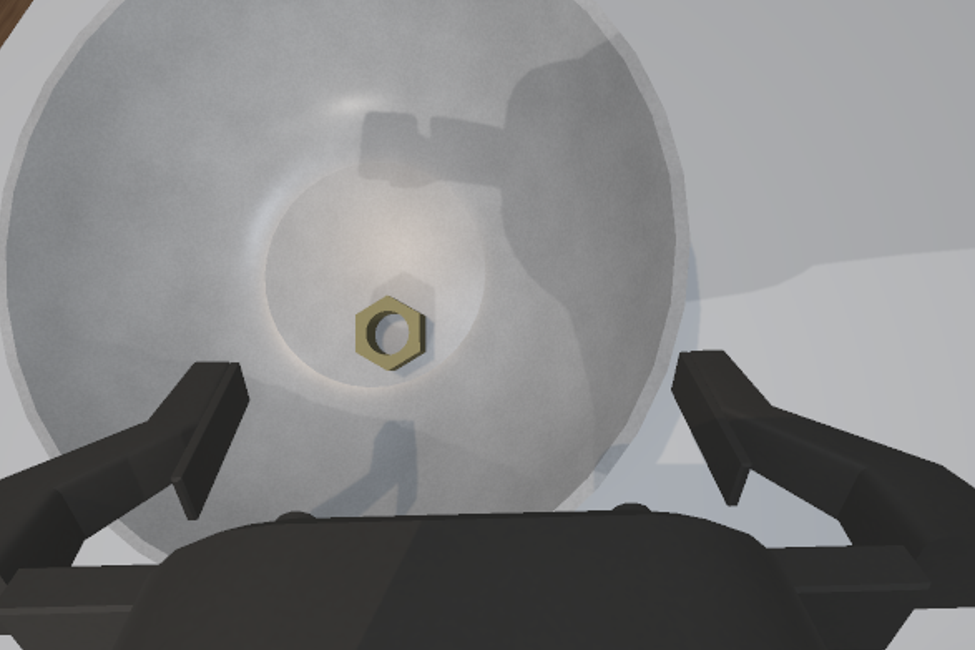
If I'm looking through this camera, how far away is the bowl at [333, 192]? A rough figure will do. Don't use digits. Nineteen centimetres
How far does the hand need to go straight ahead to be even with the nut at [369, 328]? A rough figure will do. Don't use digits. Six centimetres
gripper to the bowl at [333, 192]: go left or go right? Left
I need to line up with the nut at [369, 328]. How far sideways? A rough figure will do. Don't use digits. Three centimetres to the left
